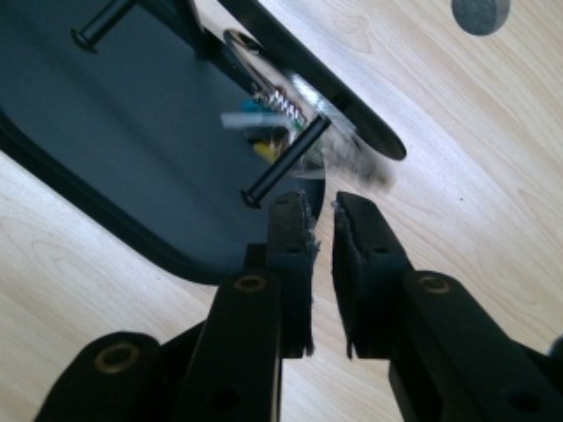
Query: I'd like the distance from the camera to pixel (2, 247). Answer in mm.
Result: 300 mm.
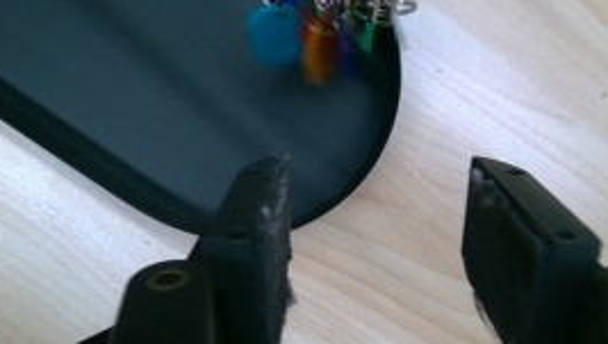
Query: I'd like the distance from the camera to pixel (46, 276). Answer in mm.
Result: 258 mm.
